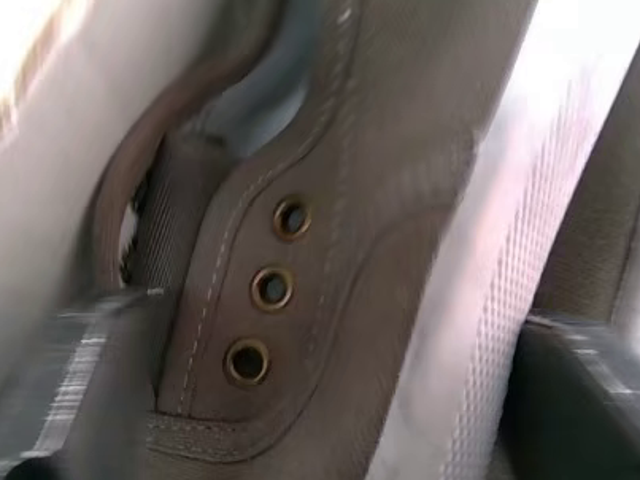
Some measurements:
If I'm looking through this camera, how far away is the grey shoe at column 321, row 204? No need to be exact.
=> 4 inches
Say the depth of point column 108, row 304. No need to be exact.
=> 3 inches
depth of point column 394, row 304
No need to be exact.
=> 4 inches
